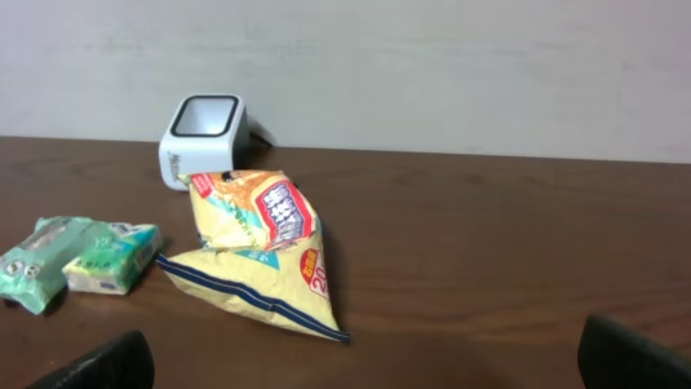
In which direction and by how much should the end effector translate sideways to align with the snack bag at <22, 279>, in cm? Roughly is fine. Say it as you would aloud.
twenty-six centimetres to the left
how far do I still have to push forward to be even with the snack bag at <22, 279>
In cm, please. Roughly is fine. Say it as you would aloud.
twenty centimetres
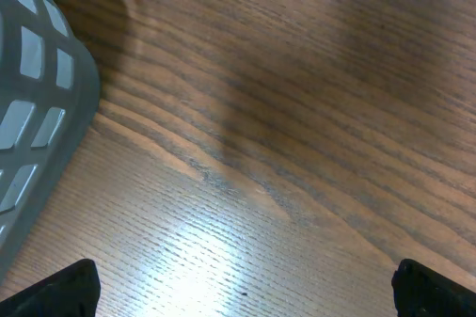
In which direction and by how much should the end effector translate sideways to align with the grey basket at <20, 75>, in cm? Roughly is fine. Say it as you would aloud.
nine centimetres to the left
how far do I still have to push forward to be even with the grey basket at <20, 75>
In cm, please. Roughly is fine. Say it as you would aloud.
five centimetres
